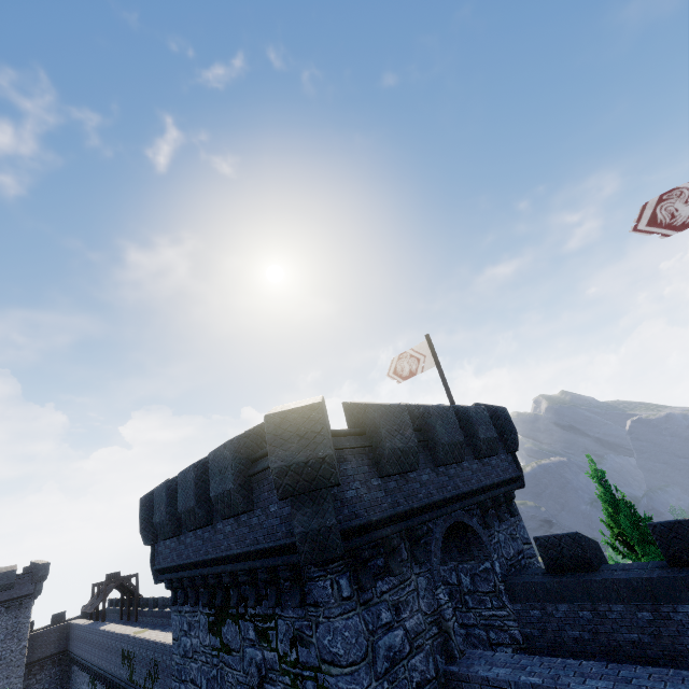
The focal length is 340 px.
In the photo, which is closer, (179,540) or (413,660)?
(413,660)

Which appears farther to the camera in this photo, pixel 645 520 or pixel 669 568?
pixel 645 520

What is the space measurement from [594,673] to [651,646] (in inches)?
126

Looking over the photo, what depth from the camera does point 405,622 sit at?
25.7 feet

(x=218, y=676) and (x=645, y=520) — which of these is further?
(x=645, y=520)

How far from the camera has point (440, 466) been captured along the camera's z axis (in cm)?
1062

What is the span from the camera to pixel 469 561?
37.2ft

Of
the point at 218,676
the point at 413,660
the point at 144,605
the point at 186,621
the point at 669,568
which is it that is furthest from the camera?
the point at 144,605

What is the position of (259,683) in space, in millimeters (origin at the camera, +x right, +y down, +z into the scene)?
(-2014, 8070, 8211)

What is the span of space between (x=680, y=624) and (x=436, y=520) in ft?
18.2

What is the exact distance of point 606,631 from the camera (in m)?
8.67

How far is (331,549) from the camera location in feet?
23.0

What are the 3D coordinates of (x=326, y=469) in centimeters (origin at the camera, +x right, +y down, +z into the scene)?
(-38, 268, 735)

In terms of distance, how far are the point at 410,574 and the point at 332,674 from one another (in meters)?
2.75

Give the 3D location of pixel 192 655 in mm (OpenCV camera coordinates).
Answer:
(-4895, 9981, 11070)

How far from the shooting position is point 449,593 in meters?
11.7

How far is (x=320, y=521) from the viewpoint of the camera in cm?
712

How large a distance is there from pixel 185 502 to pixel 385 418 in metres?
6.75

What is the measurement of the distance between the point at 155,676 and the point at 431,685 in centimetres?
2084

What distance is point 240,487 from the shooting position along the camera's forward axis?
28.4 ft

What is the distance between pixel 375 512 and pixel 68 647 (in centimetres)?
5325

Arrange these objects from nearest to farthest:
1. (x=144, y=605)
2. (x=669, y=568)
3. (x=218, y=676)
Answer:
1. (x=669, y=568)
2. (x=218, y=676)
3. (x=144, y=605)

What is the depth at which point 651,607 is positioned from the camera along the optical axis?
26.7ft
